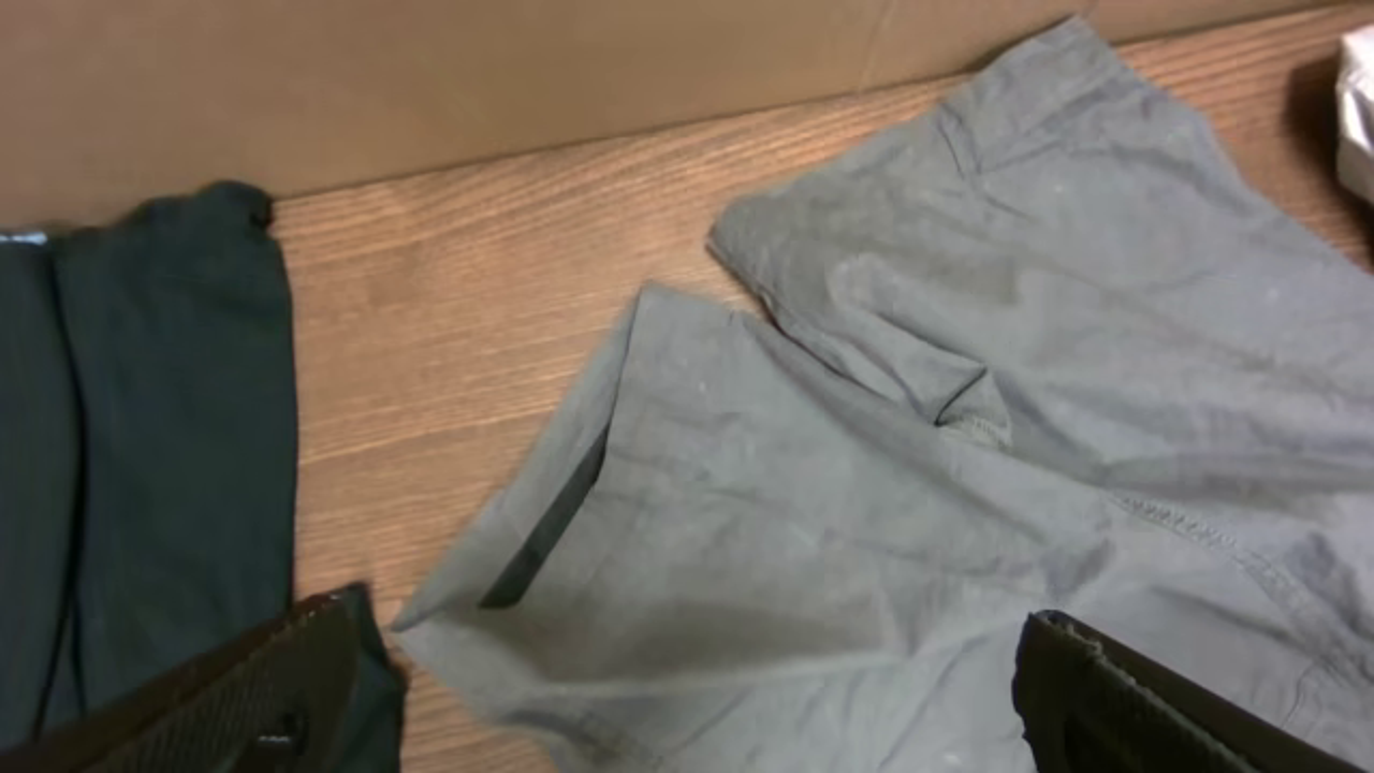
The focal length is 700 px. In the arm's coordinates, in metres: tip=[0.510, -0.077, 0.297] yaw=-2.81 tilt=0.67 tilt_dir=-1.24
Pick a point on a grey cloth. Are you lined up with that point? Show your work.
Grey cloth: pixel (1038, 419)
Spot straight below the gripper: (684, 564)
Error right in the image ~ 0.199 m
Error up in the image ~ 0.082 m
Image right, in the arm's axes = (cos(yaw), sin(yaw)) = (cos(-2.81), sin(-2.81)) = (-0.946, -0.326)
Image up, in the arm's axes = (-sin(yaw), cos(yaw)) = (0.326, -0.946)
Move = error right * image right + error up * image up = 0.199 * (-0.946, -0.326) + 0.082 * (0.326, -0.946) = (-0.162, -0.142) m
Goal = tip + move = (0.510, -0.077) + (-0.162, -0.142) = (0.348, -0.219) m
Distance to move = sqrt((-0.162)**2 + (-0.142)**2) = 0.215 m
Lined up (within 0.02 m)? 0.215 >= 0.02, so no
